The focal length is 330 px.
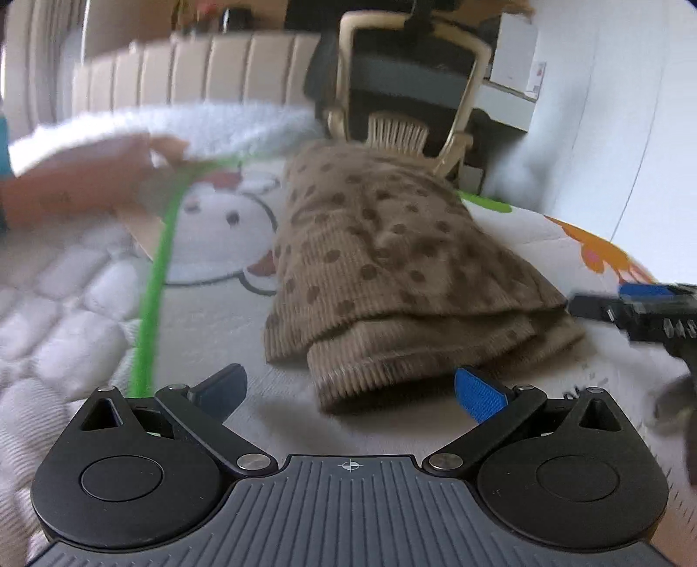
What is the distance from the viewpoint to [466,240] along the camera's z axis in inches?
9.13

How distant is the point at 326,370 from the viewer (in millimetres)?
163

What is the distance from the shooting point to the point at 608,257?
37.7cm

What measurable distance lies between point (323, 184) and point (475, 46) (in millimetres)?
869

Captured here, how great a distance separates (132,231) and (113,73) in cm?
168.9

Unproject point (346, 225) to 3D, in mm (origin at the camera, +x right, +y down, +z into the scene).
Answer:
(-2, -42, 215)

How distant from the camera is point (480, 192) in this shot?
185.6 cm

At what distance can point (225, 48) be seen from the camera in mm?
1067

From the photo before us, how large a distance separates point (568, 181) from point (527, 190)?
0.347 m

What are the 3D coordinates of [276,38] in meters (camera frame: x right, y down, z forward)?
(-0.314, -1.068, 1.048)

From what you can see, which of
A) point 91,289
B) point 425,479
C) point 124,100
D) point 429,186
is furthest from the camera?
point 124,100

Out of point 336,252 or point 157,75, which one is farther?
point 157,75

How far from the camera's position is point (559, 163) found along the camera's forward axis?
1060mm

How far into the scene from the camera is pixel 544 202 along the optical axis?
1.190 meters

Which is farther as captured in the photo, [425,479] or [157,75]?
[157,75]

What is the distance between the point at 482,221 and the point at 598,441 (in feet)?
1.103

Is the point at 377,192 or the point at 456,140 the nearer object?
the point at 377,192

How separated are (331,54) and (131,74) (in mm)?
1137

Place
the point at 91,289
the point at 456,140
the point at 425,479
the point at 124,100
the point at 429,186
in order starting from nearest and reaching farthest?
the point at 425,479
the point at 91,289
the point at 429,186
the point at 456,140
the point at 124,100

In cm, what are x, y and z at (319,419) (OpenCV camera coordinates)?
(-1.7, 7.5, 17.0)

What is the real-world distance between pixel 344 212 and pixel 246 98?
4.409 feet

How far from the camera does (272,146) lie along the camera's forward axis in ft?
1.929

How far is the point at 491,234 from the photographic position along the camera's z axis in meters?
0.336
